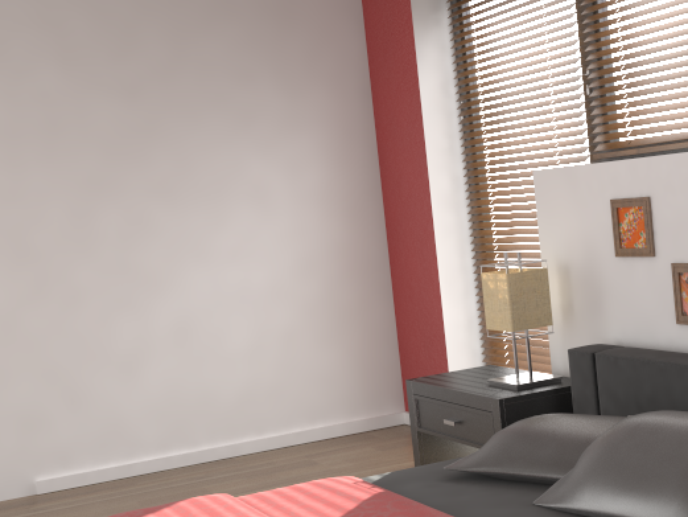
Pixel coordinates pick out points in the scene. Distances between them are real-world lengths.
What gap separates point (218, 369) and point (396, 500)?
2.51 metres

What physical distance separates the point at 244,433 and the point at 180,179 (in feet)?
4.15

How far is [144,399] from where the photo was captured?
545cm

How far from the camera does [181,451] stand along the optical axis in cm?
552

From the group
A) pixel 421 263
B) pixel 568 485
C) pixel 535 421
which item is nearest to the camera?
pixel 568 485

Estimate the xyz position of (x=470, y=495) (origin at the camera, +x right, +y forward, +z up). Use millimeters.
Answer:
(356, 3310, -667)

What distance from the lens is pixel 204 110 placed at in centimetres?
556

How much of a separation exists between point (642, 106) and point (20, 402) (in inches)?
116

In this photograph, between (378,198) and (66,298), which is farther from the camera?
(378,198)

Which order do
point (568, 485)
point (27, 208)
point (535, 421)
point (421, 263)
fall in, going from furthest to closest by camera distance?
point (421, 263) → point (27, 208) → point (535, 421) → point (568, 485)

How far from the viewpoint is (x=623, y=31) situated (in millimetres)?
4385

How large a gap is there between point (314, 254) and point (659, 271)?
220 centimetres

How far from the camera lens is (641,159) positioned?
156 inches

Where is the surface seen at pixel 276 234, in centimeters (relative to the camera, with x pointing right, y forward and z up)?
(-33, 572, 12)

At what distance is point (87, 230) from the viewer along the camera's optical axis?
5.33 meters

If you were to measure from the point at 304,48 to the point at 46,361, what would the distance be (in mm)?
1964

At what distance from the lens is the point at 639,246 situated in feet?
13.2

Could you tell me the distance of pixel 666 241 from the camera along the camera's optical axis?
3.90 metres

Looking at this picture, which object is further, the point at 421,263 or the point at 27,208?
the point at 421,263

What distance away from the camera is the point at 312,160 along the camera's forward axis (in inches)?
228

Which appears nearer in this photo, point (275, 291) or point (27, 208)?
point (27, 208)

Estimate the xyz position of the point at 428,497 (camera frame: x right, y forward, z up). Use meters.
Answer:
(0.24, 3.32, -0.68)

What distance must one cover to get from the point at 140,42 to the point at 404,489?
9.32ft
